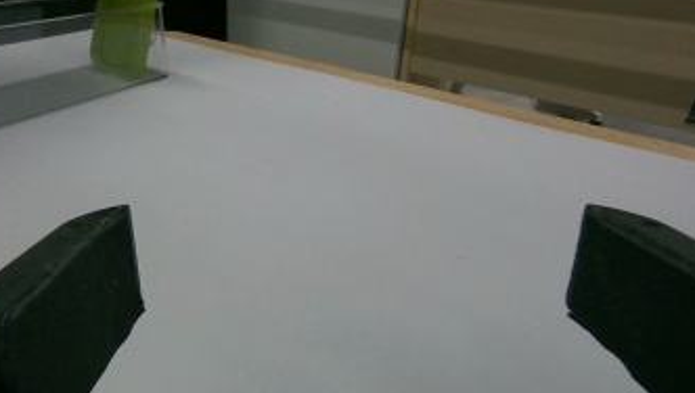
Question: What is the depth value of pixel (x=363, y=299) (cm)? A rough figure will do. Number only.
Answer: 21

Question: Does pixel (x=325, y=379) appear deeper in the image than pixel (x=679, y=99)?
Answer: no

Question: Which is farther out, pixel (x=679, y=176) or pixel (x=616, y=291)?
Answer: pixel (x=679, y=176)

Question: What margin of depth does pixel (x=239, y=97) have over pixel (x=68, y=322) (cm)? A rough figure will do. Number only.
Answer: 36

